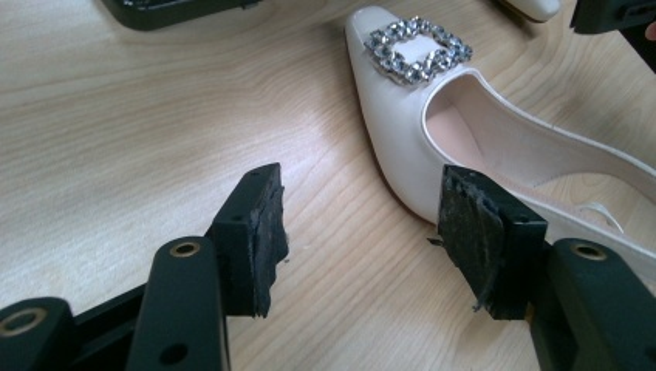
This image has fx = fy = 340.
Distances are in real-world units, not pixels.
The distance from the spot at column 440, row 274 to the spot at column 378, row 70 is 11.3 centimetres.
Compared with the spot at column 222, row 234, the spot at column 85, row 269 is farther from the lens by 4.8 centimetres.
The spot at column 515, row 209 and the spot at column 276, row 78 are 14.6 centimetres apart.
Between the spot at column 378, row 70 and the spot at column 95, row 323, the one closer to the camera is the spot at column 95, row 323.
